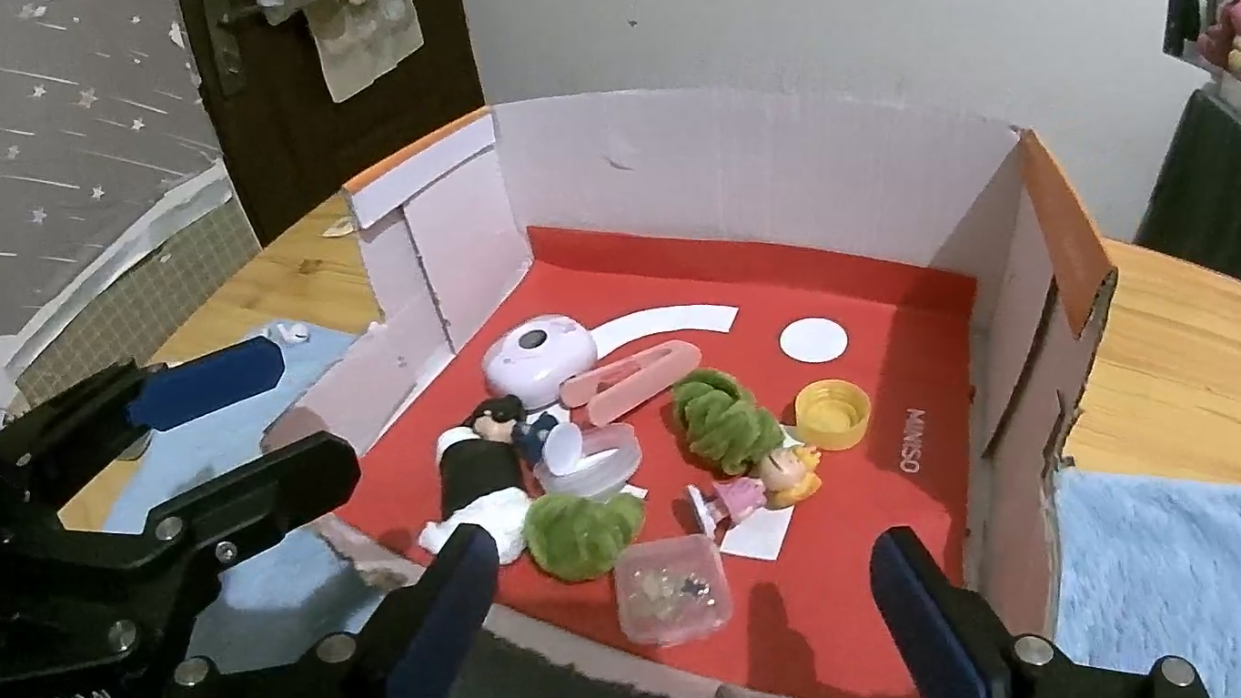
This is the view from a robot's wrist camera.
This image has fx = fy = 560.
Of the black-and-white figurine and the lilac earbud case, the one nearer the lens is the black-and-white figurine.
Of the open cardboard box and the yellow cap, the one nearer the lens is the yellow cap.
Of the pink clip and the small doll, the one nearer the lens is the small doll.
Side to side, the width of the yellow cap is about 3.2 cm.
The Euclidean distance from the small doll at (772, 486) to the yellow cap at (832, 415) measures 4.9 cm.
